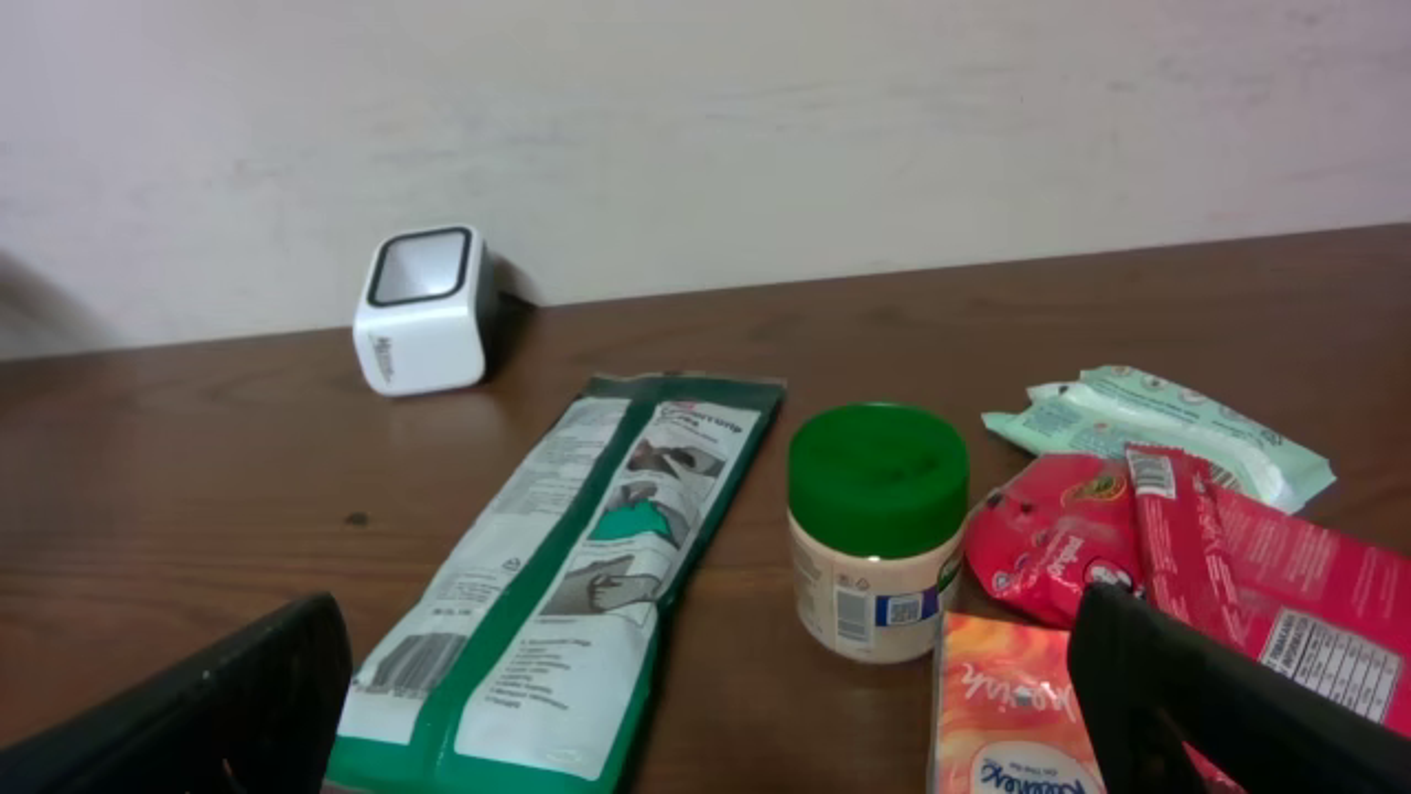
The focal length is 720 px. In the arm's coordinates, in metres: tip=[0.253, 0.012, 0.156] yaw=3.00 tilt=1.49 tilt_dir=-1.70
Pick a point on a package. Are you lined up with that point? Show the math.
Package: at (1105, 411)
Spot straight below the gripper: below the picture
Offset right in the picture ≈ 0.188 m
Offset up in the picture ≈ 0.248 m
Picture right, in the arm's axes = (cos(yaw), sin(yaw)) = (cos(3.00), sin(3.00)) = (-0.990, 0.141)
Picture up, in the arm's axes = (-sin(yaw), cos(yaw)) = (-0.141, -0.990)
Move = offset right × picture right + offset up × picture up = 0.188 × (-0.990, 0.141) + 0.248 × (-0.141, -0.990) = (-0.221, -0.219) m
New position = tip + move = (0.253, 0.012) + (-0.221, -0.219) = (0.032, -0.207) m
Distance to move = √((-0.221)² + (-0.219)²) = 0.311 m
Lined up (within 0.02 m)? 0.311 ≥ 0.02, so no
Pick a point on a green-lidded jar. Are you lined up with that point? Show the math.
Green-lidded jar: at (878, 462)
Spot straight below the gripper: below the picture
Offset right in the picture ≈ 0.053 m
Offset up in the picture ≈ 0.146 m
Picture right, in the arm's axes = (cos(yaw), sin(yaw)) = (cos(3.00), sin(3.00)) = (-0.990, 0.141)
Picture up, in the arm's axes = (-sin(yaw), cos(yaw)) = (-0.141, -0.990)
Move = offset right × picture right + offset up × picture up = 0.053 × (-0.990, 0.141) + 0.146 × (-0.141, -0.990) = (-0.073, -0.137) m
New position = tip + move = (0.253, 0.012) + (-0.073, -0.137) = (0.180, -0.125) m
Distance to move = √((-0.073)² + (-0.137)²) = 0.155 m
Lined up (within 0.02 m)? 0.155 ≥ 0.02, so no
